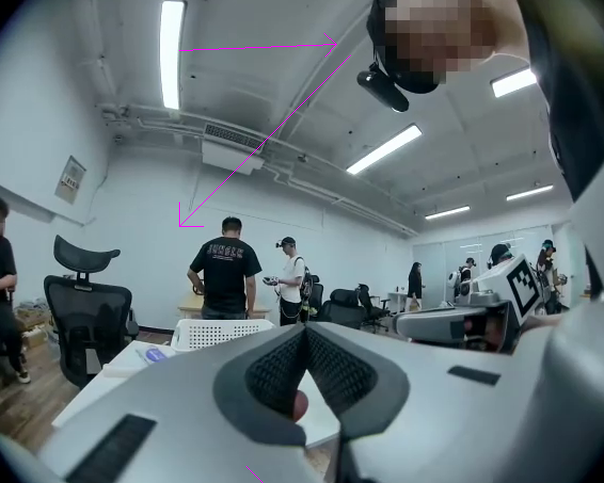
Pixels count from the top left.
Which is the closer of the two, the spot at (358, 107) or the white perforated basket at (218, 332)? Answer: white perforated basket at (218, 332)
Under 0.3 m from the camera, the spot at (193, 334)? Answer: Nope
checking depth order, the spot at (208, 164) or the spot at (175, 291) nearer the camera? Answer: spot at (175, 291)
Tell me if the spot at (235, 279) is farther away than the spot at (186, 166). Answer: Nope
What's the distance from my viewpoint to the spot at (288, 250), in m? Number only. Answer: 2.27
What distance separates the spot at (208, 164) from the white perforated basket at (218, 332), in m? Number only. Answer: 3.14
